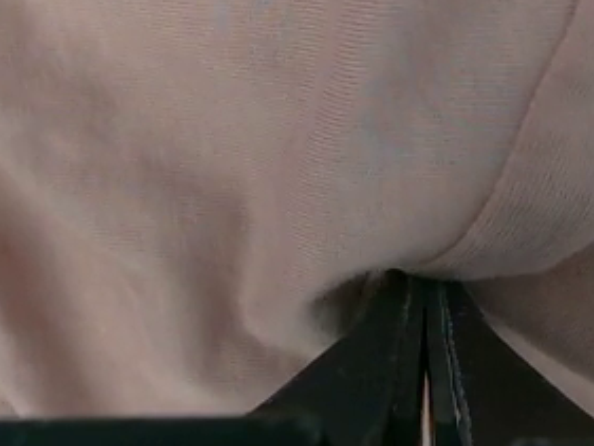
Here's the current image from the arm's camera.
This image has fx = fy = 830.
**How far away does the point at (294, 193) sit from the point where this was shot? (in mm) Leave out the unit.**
141

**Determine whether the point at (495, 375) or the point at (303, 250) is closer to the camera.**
point at (495, 375)

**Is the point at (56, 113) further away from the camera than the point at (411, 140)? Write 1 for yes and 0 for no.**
1

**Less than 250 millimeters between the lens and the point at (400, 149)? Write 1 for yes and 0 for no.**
1

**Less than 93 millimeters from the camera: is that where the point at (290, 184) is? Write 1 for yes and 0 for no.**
0

